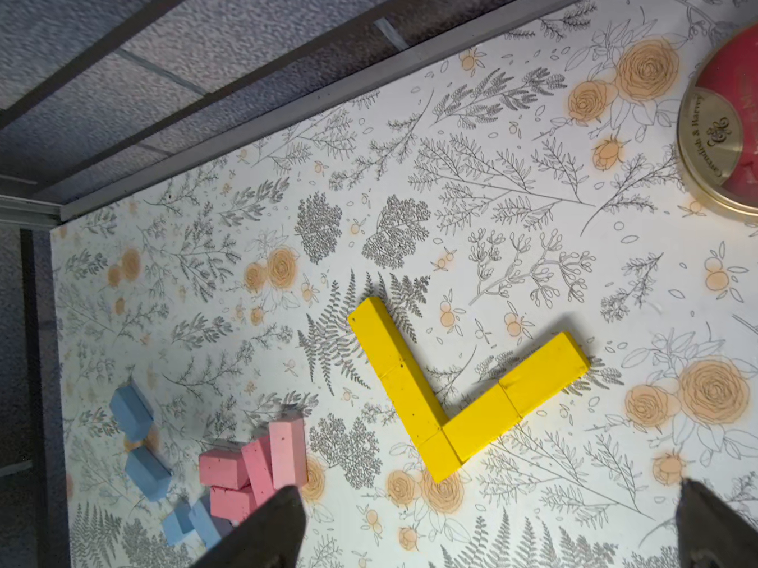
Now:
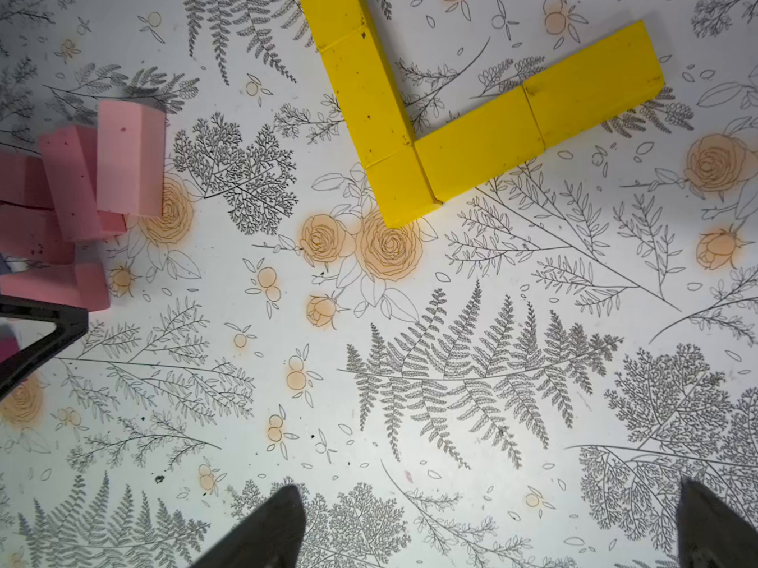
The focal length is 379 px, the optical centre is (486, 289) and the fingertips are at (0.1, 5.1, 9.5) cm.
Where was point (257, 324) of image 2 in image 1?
[371, 550]
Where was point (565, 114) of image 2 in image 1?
[529, 397]
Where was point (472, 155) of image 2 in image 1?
[478, 431]
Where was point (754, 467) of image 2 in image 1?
out of view
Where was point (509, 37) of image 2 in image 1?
[488, 342]
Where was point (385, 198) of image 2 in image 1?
[431, 464]
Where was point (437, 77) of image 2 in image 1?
[450, 373]
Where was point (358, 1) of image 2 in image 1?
[395, 347]
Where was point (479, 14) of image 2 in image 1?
[467, 331]
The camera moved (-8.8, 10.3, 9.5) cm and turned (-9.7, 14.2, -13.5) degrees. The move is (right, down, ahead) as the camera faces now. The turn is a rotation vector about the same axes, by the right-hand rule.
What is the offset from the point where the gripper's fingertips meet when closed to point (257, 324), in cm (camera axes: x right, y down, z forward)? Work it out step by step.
Match in image 1: (371, 550)
Lens distortion: small, but non-square pixels can throw off triangulation
Depth ~ 23.5 cm
Right of the camera ~ -14.3 cm
Down from the camera ~ 2.0 cm
From the fingertips = (right, down, depth) - fingertips = (-14.3, 2.0, 23.5) - (0.1, 5.1, 9.5) = (-14.4, -3.1, 14.0) cm
If I closed now, would that point be between the fingertips? no
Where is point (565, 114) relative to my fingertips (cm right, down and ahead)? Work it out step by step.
Match in image 1: (529, 397)
Lens distortion: small, but non-square pixels can throw off triangulation
Depth ~ 18.5 cm
Right of the camera ~ 3.9 cm
Down from the camera ~ -8.0 cm
From the fingertips = (right, down, depth) - fingertips = (3.9, -8.0, 18.5) - (0.1, 5.1, 9.5) = (3.8, -13.1, 9.0) cm
If I closed now, would that point be between the fingertips? no
